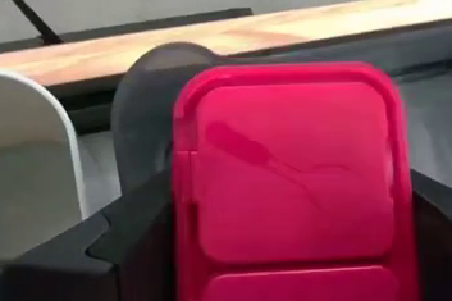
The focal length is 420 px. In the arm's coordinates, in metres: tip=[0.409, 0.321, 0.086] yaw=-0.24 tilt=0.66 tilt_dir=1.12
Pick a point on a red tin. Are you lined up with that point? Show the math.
Red tin: at (287, 182)
Going straight down, the gripper lands at: (289, 181)
Gap right in the image: about -0.008 m
Gap up in the image: about -0.004 m
Image right, in the arm's axes = (cos(yaw), sin(yaw)) = (cos(-0.24), sin(-0.24)) = (0.971, -0.238)
Image up, in the arm's axes = (-sin(yaw), cos(yaw)) = (0.238, 0.971)
Move = gap right * image right + gap up * image up = -0.008 * (0.971, -0.238) + (-0.004) * (0.238, 0.971) = (-0.009, -0.002) m
Target = tip + move = (0.409, 0.321) + (-0.009, -0.002) = (0.400, 0.319) m
Length of the move = sqrt((-0.009)^2 + (-0.002)^2) = 0.009 m
Lined up (within 0.02 m)? 0.009 < 0.02, so yes
